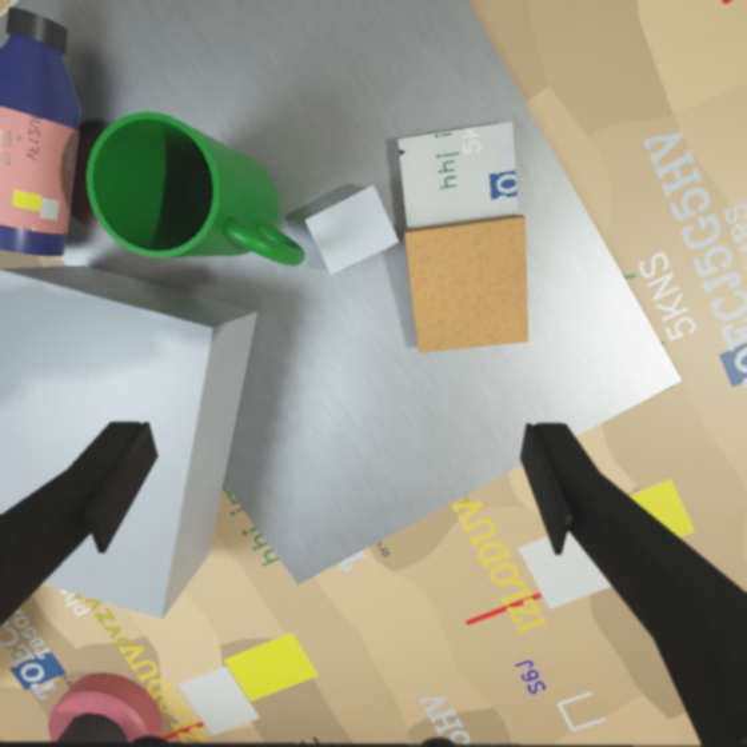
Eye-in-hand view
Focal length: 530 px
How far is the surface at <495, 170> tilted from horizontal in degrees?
0°.
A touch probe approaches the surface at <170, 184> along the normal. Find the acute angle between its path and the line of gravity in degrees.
90°.
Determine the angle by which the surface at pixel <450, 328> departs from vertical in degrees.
79°.
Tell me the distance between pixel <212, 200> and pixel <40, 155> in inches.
3.9 inches.
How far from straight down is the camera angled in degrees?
14°.
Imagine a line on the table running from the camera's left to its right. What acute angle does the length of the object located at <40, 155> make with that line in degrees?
75°.
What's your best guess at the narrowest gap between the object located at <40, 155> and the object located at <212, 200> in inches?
2.5 inches.
